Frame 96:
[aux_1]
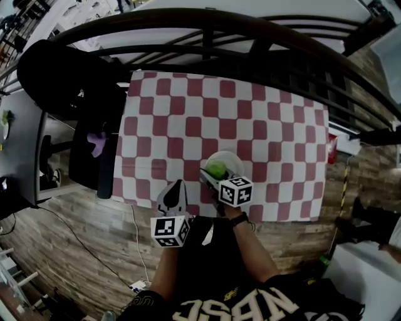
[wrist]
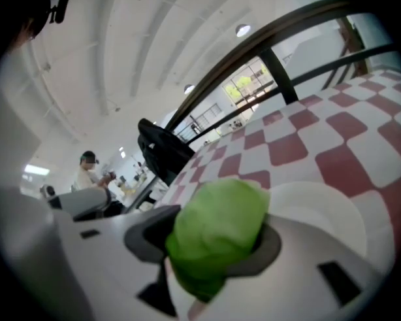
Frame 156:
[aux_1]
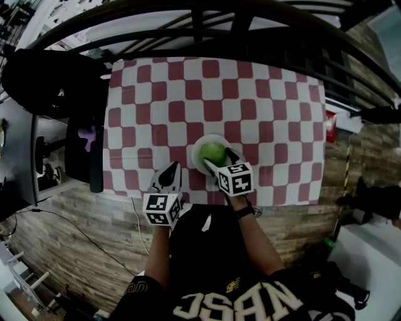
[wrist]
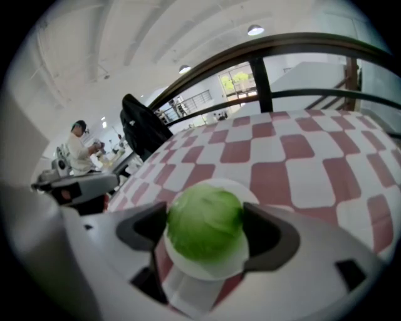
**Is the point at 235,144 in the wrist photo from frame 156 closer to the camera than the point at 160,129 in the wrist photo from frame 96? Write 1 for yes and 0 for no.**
1

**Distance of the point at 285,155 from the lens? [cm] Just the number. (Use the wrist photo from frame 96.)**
14.3

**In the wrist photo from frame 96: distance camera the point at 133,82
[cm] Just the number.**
240.6

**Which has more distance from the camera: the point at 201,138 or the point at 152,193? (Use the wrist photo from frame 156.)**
point at 201,138

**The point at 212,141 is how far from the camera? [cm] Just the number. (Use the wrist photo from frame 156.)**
30.1

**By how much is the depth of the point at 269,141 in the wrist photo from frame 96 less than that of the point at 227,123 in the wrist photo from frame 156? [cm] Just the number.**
15.7

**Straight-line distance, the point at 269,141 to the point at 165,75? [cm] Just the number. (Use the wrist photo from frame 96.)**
488.3

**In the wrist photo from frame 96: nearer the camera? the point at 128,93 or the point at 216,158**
point at 216,158

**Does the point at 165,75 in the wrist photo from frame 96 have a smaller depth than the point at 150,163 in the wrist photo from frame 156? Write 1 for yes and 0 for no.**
0

